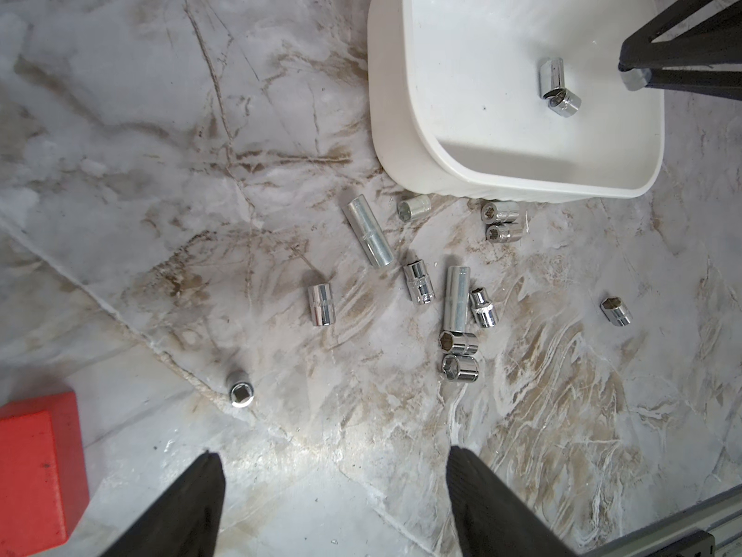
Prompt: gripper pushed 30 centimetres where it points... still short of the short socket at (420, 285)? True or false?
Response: False

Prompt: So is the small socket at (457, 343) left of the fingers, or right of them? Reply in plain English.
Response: In the photo, the small socket at (457, 343) is found to the right of the gripper.

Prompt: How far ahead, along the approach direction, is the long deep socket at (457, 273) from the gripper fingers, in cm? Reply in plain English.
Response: Counting only the direction the gripper points, the long deep socket at (457, 273) is ahead of the jaw tips by 15.8 centimetres.

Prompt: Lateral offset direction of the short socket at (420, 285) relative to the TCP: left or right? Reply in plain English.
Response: Compared with the jaws, the short socket at (420, 285) is off to the right.

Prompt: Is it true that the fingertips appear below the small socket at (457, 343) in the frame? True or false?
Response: True.

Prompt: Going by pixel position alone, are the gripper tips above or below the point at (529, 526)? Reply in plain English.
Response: The gripper tips appear above the point at (529, 526) in the photo.

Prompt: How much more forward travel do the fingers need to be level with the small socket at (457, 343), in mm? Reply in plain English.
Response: Depth-wise, along the approach, the small socket at (457, 343) lies in front of the fingers by 130 millimetres.

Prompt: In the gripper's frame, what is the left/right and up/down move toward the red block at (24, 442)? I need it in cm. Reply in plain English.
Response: To line the gripper up with the red block at (24, 442) in its own frame, it should move 13.4 centimetres to the left and 2.6 centimetres down.

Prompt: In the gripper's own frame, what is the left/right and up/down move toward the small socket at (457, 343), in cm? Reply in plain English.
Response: To center the small socket at (457, 343) on the tool axis, the gripper moves 9.1 centimetres to the right and 5.1 centimetres down.

